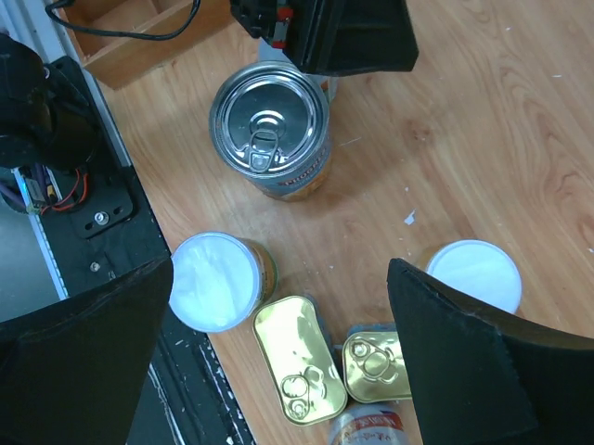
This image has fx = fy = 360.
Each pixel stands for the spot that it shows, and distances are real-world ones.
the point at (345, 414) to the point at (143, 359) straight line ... 206 mm
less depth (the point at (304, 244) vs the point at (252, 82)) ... the point at (252, 82)
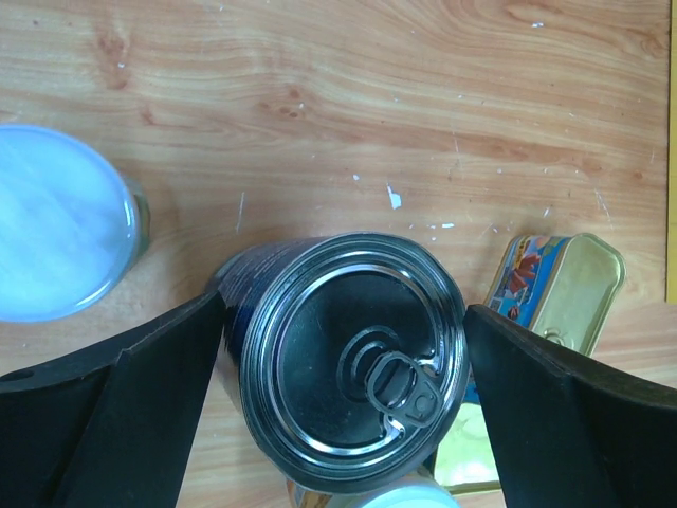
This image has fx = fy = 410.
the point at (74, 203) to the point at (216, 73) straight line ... 112 mm
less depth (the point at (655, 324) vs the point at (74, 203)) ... the point at (74, 203)
